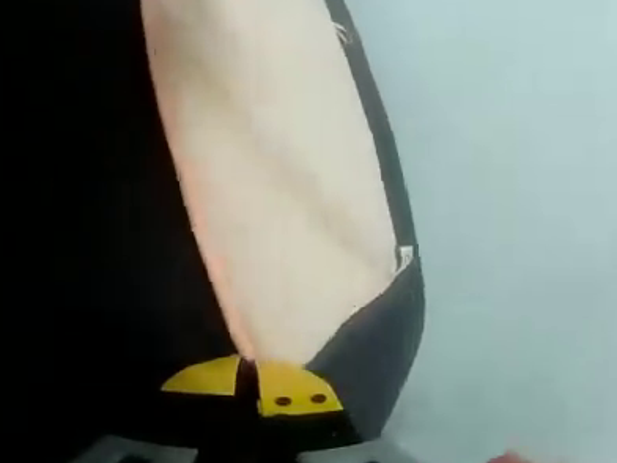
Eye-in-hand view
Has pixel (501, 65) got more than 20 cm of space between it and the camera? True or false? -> true
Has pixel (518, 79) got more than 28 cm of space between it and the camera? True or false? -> true
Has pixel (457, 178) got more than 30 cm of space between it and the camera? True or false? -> true
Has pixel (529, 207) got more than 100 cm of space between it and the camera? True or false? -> false
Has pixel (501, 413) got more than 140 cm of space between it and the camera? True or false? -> false
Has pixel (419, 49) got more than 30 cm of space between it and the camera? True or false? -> true
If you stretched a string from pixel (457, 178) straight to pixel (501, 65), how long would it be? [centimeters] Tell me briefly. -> About 26.6 cm apart.
